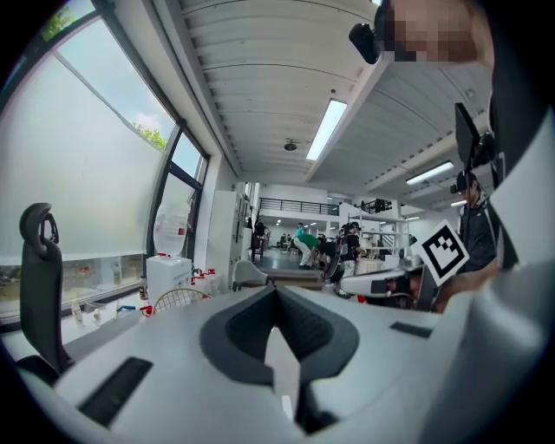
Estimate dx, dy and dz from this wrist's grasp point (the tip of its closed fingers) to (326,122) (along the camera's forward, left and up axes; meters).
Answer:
(1.198, -0.587, 1.281)

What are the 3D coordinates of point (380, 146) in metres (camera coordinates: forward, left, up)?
(1.848, -1.900, 1.434)

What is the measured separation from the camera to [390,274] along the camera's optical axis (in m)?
0.14

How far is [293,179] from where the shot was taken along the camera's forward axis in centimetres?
341.8

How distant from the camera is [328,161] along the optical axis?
2.69 metres

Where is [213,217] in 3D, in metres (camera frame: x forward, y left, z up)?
(2.082, 1.074, 0.105)

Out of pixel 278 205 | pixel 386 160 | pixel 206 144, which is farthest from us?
pixel 278 205

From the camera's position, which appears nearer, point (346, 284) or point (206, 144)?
point (346, 284)

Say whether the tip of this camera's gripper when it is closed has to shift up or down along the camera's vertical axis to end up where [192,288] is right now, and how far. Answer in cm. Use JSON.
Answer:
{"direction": "down", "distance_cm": 71.0}

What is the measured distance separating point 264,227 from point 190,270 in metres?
2.97

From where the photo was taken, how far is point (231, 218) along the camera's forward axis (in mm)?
2103

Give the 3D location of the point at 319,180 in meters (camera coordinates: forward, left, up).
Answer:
(3.467, -1.174, 1.193)

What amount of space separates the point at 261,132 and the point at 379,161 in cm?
253.5

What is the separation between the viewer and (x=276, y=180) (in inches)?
133.95

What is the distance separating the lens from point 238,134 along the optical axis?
205.5 cm

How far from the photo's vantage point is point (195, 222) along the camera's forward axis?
2030mm

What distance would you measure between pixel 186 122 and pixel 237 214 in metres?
1.66

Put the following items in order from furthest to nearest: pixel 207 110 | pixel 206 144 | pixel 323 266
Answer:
pixel 323 266 > pixel 206 144 > pixel 207 110

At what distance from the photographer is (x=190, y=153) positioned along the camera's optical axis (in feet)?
5.72

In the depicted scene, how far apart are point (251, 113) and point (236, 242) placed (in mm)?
2157

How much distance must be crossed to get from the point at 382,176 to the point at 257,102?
3382mm

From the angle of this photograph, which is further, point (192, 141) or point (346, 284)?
point (192, 141)

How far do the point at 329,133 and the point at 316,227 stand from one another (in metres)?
3.86

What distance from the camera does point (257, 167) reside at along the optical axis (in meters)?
3.23

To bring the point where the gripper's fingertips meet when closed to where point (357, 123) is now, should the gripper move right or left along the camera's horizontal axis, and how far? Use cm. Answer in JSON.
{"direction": "right", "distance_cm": 120.9}

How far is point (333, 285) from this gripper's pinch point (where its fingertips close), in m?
3.25

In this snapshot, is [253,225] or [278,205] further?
[278,205]
